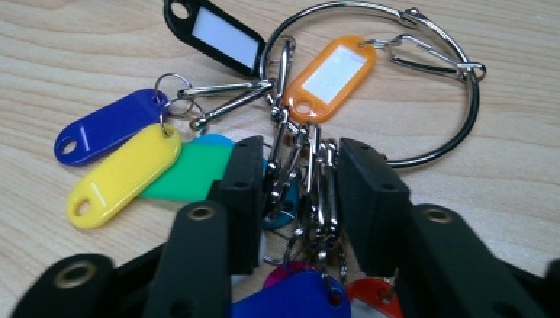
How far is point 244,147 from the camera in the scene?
92mm

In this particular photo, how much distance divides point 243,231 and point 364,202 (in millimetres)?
29

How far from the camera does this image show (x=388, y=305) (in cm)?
7.8

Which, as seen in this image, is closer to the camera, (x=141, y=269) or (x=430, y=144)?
(x=141, y=269)

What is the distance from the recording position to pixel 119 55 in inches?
5.70

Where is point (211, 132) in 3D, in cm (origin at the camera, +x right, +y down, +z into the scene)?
(-2.7, -1.0, 12.5)

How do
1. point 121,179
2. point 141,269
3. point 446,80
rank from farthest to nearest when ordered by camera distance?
point 446,80 > point 121,179 > point 141,269

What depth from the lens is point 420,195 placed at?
0.112m

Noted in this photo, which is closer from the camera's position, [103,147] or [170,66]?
[103,147]

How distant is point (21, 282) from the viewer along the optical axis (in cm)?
10.2

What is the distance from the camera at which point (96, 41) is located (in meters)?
0.150

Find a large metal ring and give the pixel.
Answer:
(444,100)

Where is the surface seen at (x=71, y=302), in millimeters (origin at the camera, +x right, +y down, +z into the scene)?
(-32, 22, 47)

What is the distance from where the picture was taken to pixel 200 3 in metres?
0.119

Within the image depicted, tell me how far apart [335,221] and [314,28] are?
0.100m

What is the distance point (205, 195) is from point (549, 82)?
146mm

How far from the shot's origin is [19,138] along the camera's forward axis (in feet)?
0.416

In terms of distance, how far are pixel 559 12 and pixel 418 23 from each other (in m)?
0.066
